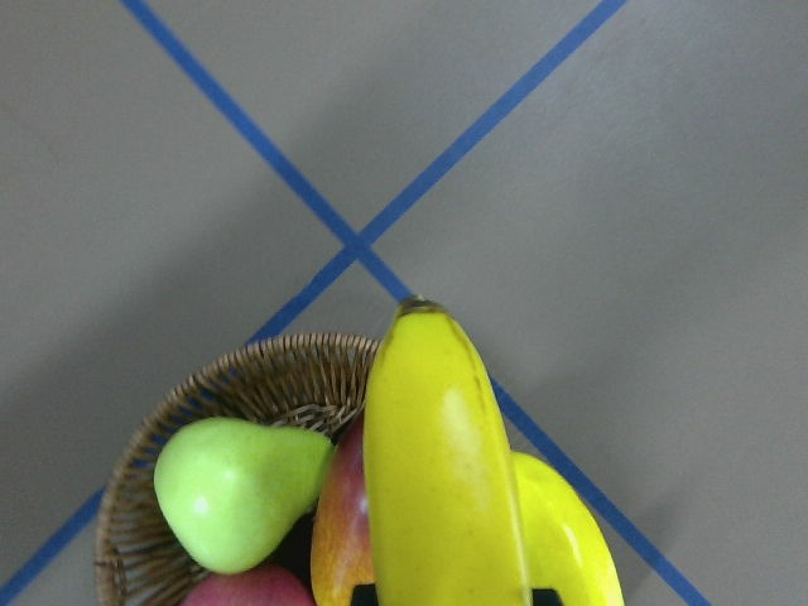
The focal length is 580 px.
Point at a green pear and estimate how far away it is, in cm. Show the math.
Position in the image: (236, 480)
Endpoints: (155, 485), (312, 507)
Size in the image = sqrt((312 - 155)^2 + (507 - 485)^2) = 159 px
True size ≈ 8.0 cm
Depth = focal length * true size / size in the image = 580 * 8.0 / 159 = 29.2 cm
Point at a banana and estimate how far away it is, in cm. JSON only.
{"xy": [447, 548], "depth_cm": 12.5}
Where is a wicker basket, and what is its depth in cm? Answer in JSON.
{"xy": [298, 379], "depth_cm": 32.3}
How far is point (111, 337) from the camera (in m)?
0.35
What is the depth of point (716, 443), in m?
0.36
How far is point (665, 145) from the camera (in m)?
0.36
